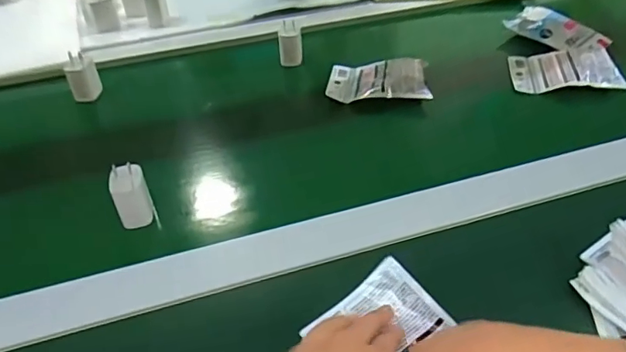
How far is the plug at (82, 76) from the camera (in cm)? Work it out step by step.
Opposite edges: (69, 51), (88, 102)
True size ~ 7.2 cm
Size in pixels = sqrt((88 - 69)**2 + (102 - 51)**2) = 54 px
Focal length ~ 510 px
Depth = focal length * true size / size in pixels = 510 * 7.2 / 54 = 68.0 cm
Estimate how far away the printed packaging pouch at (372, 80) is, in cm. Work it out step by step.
Opposite edges: (324, 92), (427, 86)
True size ~ 13.6 cm
Size in pixels = sqrt((427 - 324)**2 + (92 - 86)**2) = 103 px
Depth = focal length * true size / size in pixels = 510 * 13.6 / 103 = 67.3 cm
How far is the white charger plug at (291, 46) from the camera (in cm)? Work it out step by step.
Opposite edges: (288, 19), (293, 66)
True size ~ 6.8 cm
Size in pixels = sqrt((293 - 288)**2 + (66 - 19)**2) = 47 px
Depth = focal length * true size / size in pixels = 510 * 6.8 / 47 = 73.8 cm
